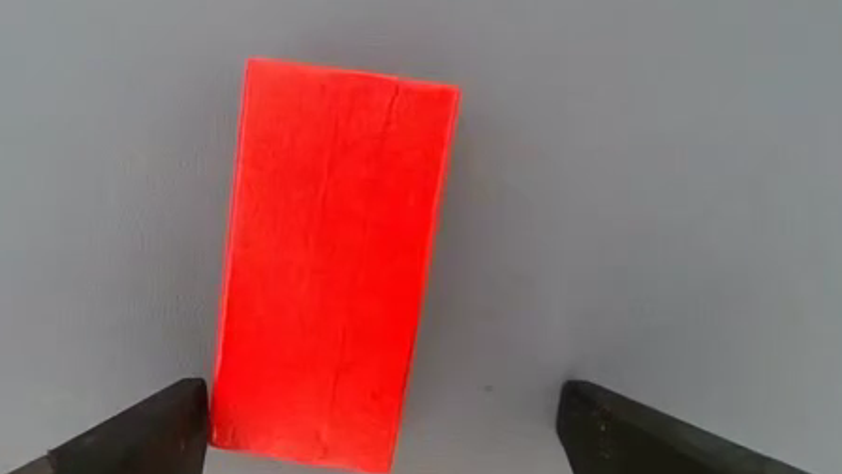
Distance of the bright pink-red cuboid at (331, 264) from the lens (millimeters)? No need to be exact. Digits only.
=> 85
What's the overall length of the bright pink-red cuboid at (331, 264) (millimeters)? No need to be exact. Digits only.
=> 56
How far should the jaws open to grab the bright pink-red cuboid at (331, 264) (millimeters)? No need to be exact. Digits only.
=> 28
